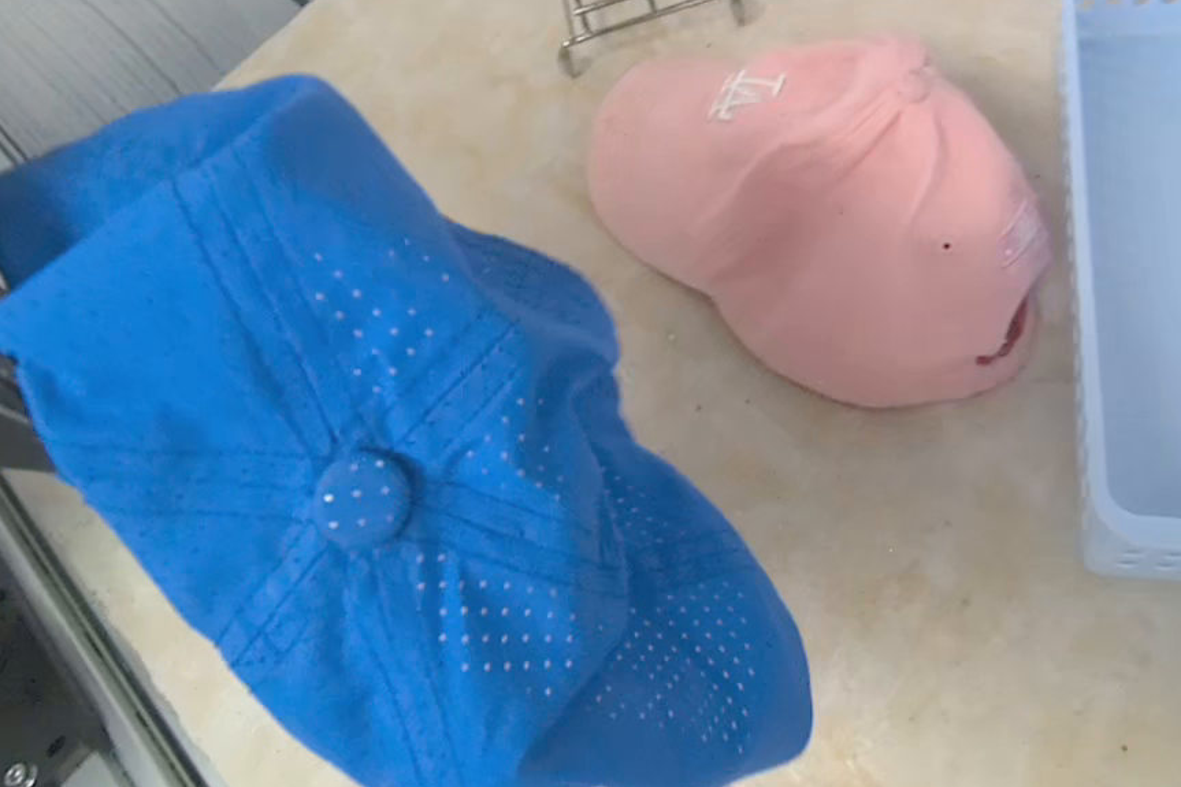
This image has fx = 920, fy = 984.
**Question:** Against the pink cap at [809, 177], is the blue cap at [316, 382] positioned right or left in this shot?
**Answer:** left

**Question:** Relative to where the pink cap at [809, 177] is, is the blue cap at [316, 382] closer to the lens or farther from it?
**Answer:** closer

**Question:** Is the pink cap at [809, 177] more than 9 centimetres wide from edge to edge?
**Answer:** yes

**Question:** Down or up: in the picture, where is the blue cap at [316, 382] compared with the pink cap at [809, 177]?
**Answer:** down

